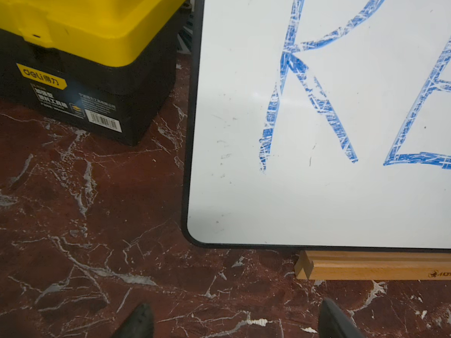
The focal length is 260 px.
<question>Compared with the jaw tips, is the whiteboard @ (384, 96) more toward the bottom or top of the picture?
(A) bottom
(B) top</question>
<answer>B</answer>
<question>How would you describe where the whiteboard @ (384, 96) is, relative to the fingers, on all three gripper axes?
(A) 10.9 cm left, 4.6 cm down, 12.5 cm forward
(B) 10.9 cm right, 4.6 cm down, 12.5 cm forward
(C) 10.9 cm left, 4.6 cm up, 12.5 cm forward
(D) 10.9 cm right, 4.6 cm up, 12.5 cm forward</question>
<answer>D</answer>
